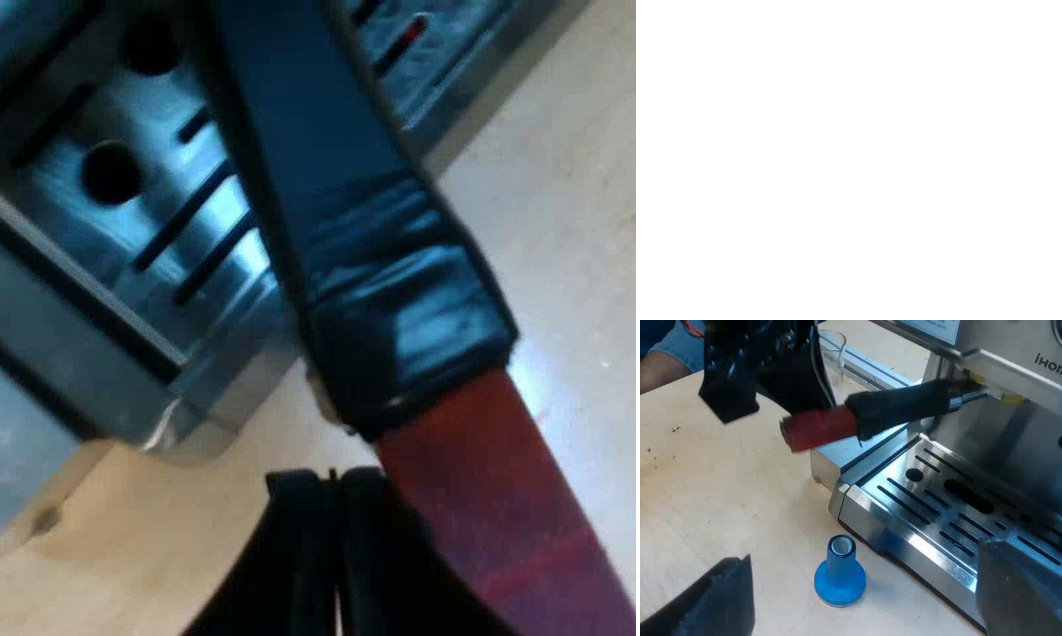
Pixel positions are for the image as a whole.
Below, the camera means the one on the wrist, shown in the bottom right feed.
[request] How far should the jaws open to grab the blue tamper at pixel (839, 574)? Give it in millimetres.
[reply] Approximately 48 mm.
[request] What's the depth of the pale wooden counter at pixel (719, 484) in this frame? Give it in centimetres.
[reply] The camera is 48.1 cm from the pale wooden counter at pixel (719, 484).
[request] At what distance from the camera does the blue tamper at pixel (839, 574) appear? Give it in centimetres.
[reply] The depth is 36.1 cm.
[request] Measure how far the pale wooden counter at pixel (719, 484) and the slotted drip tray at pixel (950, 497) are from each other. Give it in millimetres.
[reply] Close to 268 mm.
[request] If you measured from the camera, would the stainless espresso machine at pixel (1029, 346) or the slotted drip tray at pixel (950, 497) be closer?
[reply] Pretty sure it's the stainless espresso machine.
